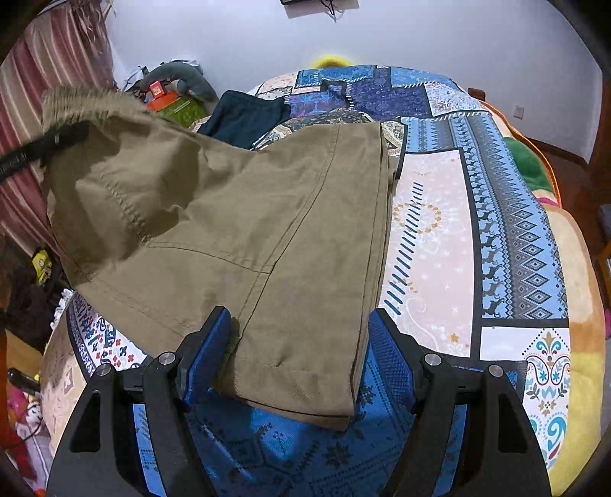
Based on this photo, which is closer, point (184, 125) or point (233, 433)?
point (233, 433)

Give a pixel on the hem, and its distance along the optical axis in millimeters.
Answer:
(306, 401), 95 millimeters

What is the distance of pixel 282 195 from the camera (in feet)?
0.683

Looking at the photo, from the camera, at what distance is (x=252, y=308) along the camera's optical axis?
13.0cm

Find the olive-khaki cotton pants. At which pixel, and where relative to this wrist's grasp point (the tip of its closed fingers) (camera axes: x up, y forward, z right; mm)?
(267, 237), offset (48, 41, -23)

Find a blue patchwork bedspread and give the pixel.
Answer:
[497,229]

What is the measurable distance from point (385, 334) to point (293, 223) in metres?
0.114

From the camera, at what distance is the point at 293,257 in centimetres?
15.8

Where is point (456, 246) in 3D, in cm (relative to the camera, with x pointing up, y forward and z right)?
(0.7, 17.5, 14.0)

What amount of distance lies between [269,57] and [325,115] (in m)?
1.248

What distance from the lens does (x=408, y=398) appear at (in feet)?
0.202

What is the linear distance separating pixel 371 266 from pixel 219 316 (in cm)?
10.7

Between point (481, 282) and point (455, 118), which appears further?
point (455, 118)

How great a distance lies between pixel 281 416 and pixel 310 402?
16 millimetres

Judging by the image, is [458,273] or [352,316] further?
[458,273]

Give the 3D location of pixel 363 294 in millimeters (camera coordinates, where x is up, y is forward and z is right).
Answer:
(-26, 143, 41)

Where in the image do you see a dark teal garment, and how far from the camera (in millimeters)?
(244,119), 470 millimeters

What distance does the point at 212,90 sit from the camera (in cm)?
133.8

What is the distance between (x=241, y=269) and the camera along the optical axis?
14.9 centimetres

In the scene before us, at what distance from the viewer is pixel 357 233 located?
0.589ft

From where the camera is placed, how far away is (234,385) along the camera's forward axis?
0.098 m
